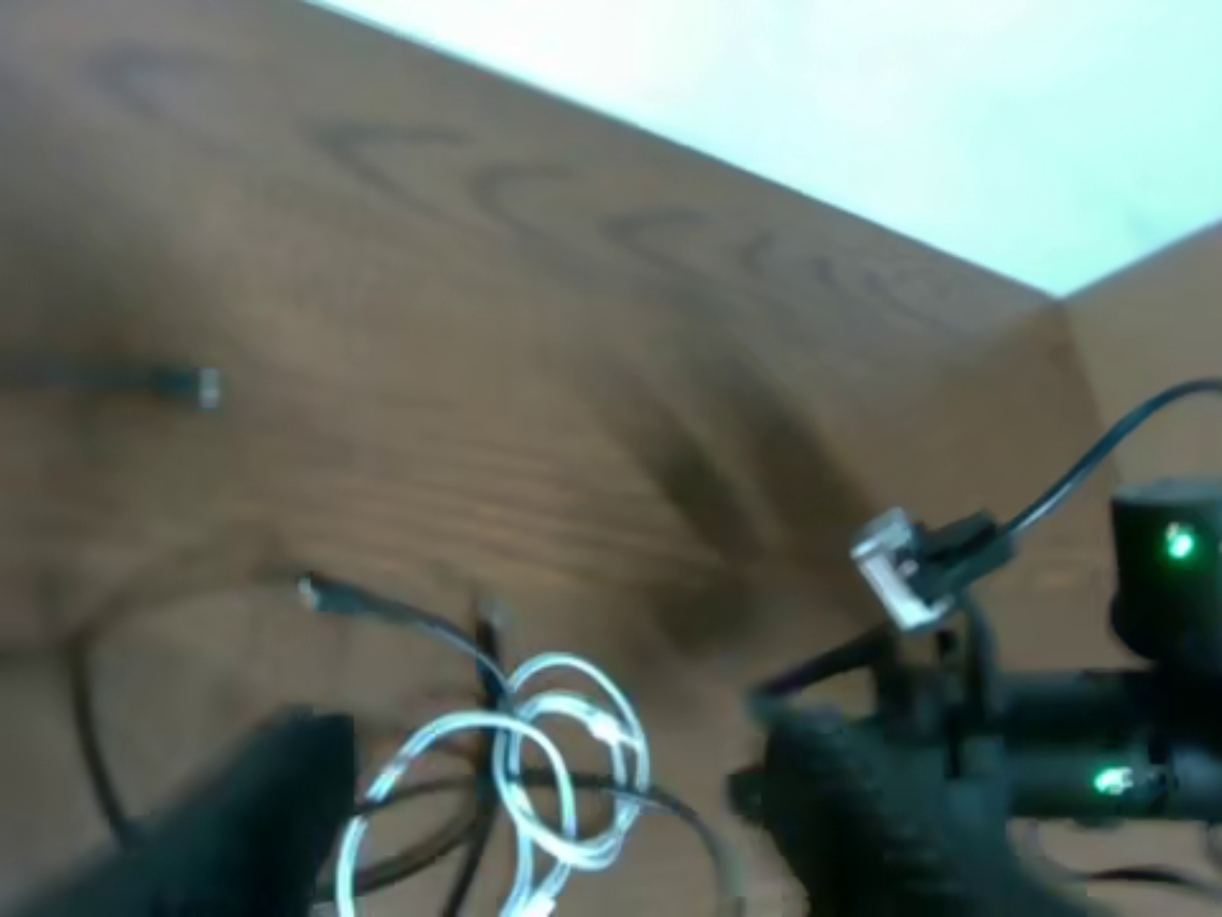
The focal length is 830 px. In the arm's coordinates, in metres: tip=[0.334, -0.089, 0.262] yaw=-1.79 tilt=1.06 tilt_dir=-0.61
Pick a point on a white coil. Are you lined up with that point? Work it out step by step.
White coil: pixel (584, 854)
Going straight down, the gripper lands at: (135, 836)
Offset right in the picture ~ 0.196 m
Offset up in the picture ~ 0.001 m
Picture right, in the arm's axes = (cos(yaw), sin(yaw)) = (cos(-1.79), sin(-1.79)) = (-0.217, -0.976)
Picture up, in the arm's axes = (-sin(yaw), cos(yaw)) = (0.976, -0.217)
Move = offset right * picture right + offset up * picture up = 0.196 * (-0.217, -0.976) + 0.001 * (0.976, -0.217) = (-0.042, -0.192) m
Target = tip + move = (0.334, -0.089) + (-0.042, -0.192) = (0.292, -0.281) m
Length of the move = sqrt((-0.042)**2 + (-0.192)**2) = 0.197 m
Lined up (within 0.02 m)? 0.197 >= 0.02, so no
